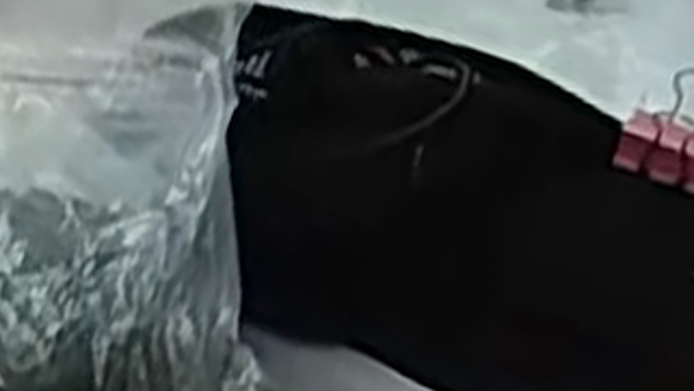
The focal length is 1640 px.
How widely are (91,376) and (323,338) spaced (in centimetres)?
11.9

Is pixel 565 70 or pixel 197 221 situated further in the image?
pixel 565 70

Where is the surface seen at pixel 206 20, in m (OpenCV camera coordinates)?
(-0.046, -0.058, 0.536)

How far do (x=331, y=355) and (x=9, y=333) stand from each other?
5.47 inches

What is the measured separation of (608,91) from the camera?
0.851 metres

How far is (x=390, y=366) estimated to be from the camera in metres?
0.552

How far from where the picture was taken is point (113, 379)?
1.517ft

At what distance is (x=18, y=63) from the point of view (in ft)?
1.690

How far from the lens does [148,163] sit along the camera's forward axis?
1.634ft

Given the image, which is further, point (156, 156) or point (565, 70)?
point (565, 70)

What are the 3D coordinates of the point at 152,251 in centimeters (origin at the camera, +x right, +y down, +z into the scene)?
(-5.6, 1.6, 47.3)

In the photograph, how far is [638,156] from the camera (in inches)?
21.28

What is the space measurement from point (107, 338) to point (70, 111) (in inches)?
3.36

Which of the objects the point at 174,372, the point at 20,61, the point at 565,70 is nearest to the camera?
the point at 174,372

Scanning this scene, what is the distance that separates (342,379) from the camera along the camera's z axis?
562 mm

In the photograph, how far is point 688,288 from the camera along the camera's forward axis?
0.533 m

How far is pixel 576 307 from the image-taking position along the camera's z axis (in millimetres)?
528

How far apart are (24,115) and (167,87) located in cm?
4.6

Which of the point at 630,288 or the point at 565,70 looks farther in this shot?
the point at 565,70

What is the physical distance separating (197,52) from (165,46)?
0.011m

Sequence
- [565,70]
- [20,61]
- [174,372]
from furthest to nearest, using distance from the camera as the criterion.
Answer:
[565,70]
[20,61]
[174,372]

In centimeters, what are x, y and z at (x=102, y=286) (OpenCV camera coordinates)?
(-7.0, 2.6, 46.6)

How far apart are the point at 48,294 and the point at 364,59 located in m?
0.149
